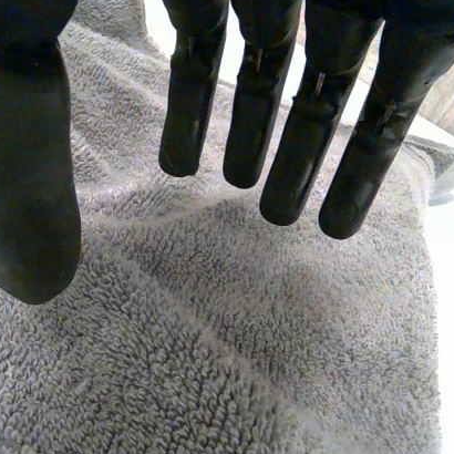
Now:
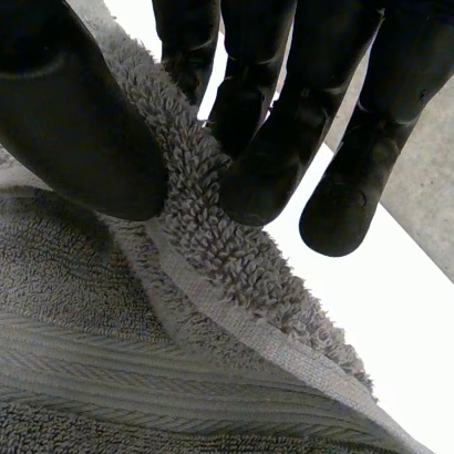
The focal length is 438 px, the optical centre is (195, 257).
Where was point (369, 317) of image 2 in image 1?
out of view
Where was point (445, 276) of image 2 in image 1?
out of view
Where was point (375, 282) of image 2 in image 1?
out of view
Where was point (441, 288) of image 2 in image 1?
out of view
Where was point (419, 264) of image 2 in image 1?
out of view
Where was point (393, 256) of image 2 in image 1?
out of view
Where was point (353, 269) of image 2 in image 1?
out of view
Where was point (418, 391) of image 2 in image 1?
out of view
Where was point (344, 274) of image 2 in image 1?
out of view
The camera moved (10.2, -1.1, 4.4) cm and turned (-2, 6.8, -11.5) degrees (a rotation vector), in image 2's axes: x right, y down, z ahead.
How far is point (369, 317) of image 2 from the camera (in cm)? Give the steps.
Same point in image 1: out of view, so can't triangulate
Depth: about 43.1 cm
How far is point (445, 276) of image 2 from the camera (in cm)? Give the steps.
Same point in image 1: out of view, so can't triangulate
Depth: about 56.7 cm
